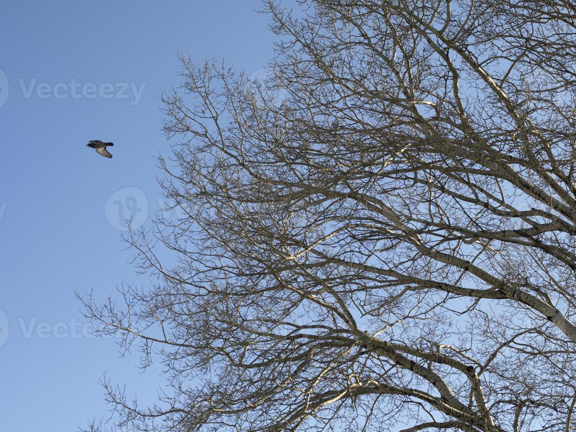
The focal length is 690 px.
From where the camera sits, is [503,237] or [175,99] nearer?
[503,237]

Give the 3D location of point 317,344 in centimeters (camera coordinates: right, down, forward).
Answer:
(33, 145, 777)

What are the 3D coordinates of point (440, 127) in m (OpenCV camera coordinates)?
(1.56, -0.90, 7.06)

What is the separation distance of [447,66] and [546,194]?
177 centimetres

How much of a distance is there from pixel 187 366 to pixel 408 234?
2.90m

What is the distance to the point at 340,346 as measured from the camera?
7837mm

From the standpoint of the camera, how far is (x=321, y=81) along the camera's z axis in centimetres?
802

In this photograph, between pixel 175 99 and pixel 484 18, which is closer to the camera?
pixel 484 18

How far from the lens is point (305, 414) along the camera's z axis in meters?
7.30

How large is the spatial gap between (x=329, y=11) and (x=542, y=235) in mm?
3611

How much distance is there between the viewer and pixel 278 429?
23.6 feet

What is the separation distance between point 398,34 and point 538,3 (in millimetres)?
1588

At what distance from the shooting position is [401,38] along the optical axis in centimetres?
792

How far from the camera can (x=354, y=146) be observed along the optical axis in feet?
22.9

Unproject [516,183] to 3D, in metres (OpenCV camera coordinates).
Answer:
(2.42, -0.35, 7.30)

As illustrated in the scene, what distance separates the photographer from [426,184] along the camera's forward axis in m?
7.13

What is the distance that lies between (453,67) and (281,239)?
8.79ft

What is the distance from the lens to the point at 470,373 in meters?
7.47

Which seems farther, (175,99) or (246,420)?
(175,99)

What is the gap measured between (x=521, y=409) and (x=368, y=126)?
325 centimetres

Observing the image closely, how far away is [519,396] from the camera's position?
273 inches
